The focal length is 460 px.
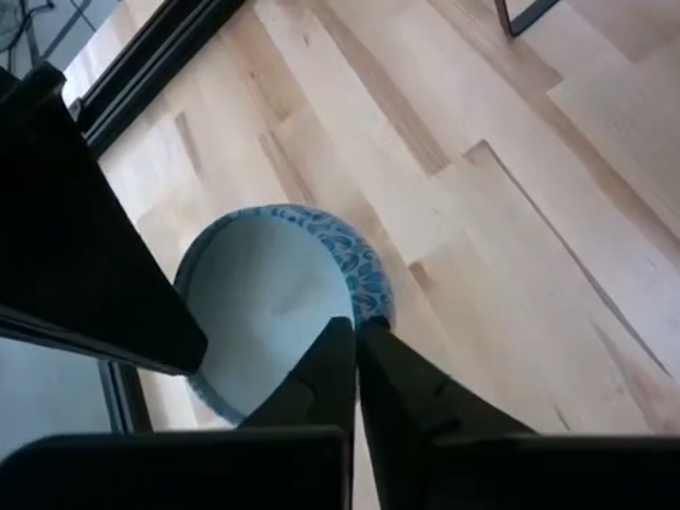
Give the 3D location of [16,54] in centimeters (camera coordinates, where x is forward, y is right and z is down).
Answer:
(270.1, -198.0, -122.7)

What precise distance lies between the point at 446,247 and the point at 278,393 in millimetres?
249

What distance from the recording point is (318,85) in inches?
15.18

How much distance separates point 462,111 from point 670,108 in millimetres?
116

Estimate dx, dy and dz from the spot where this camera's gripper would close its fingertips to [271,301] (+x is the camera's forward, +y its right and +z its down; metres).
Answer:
(0.016, -0.024, -0.008)

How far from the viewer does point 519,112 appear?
29.9cm

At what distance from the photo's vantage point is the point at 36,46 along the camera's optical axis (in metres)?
2.591

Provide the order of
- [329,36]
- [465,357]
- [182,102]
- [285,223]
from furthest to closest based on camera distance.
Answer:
[182,102], [329,36], [465,357], [285,223]

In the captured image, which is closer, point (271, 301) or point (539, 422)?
point (271, 301)

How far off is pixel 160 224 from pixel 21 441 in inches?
80.48

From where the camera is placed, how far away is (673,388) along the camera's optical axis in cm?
23.4

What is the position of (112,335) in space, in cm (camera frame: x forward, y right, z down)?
(10.7, -5.4, 1.9)

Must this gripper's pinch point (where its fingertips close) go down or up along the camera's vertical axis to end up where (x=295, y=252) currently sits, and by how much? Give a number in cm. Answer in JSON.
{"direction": "up", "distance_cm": 2.1}

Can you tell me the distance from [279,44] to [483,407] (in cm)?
41.8

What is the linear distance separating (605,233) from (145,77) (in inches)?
18.33

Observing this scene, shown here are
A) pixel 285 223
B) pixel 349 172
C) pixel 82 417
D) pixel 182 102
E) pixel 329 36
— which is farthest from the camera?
pixel 82 417

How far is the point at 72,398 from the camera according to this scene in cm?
177.6

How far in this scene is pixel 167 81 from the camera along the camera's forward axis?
1.602ft

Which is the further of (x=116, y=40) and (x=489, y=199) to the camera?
(x=116, y=40)

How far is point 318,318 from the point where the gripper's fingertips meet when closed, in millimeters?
14

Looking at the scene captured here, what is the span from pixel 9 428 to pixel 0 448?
0.099 metres

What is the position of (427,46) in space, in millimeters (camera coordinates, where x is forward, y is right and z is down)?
(342, 64, -154)

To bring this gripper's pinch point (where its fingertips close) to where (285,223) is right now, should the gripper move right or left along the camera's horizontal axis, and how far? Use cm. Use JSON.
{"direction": "left", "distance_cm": 2.0}

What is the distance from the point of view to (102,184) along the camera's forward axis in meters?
0.107

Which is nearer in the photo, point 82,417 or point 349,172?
point 349,172

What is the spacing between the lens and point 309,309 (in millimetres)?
120

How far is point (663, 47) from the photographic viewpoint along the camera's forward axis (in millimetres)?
267
